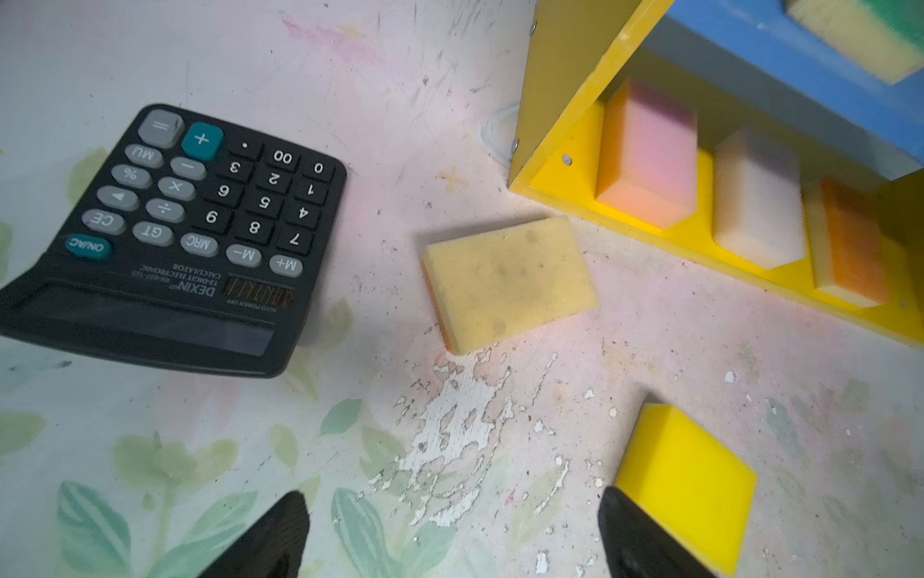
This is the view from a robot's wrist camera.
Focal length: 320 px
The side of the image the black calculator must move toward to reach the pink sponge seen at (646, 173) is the right.
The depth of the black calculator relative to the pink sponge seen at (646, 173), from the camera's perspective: closer.
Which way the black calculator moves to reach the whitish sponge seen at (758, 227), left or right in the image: right.
